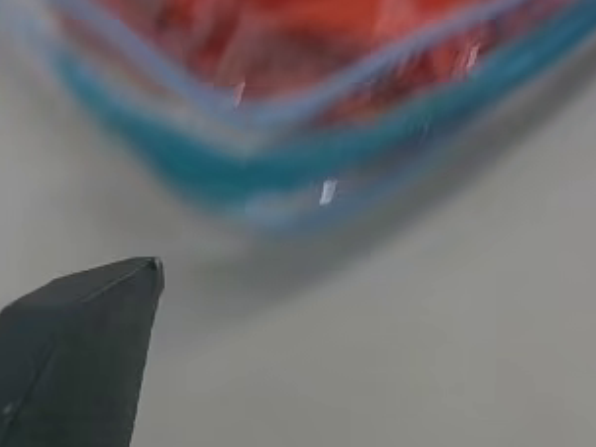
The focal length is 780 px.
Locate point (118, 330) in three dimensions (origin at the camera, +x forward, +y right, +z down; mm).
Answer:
(87, -20, 12)

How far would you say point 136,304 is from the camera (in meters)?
0.095

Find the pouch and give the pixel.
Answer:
(99, 102)

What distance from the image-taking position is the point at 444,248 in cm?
19.4

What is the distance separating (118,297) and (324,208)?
0.391 feet

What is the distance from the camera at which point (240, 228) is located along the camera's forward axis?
0.205m

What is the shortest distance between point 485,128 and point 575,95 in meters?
0.030

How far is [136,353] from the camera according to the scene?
0.307 feet

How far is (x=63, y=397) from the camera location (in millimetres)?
71

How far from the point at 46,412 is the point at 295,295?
0.123 meters

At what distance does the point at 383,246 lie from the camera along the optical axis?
197 millimetres

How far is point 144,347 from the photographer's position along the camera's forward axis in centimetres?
9.8

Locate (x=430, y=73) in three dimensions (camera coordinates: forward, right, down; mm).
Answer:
(209, 36, -41)

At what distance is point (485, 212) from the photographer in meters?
0.199
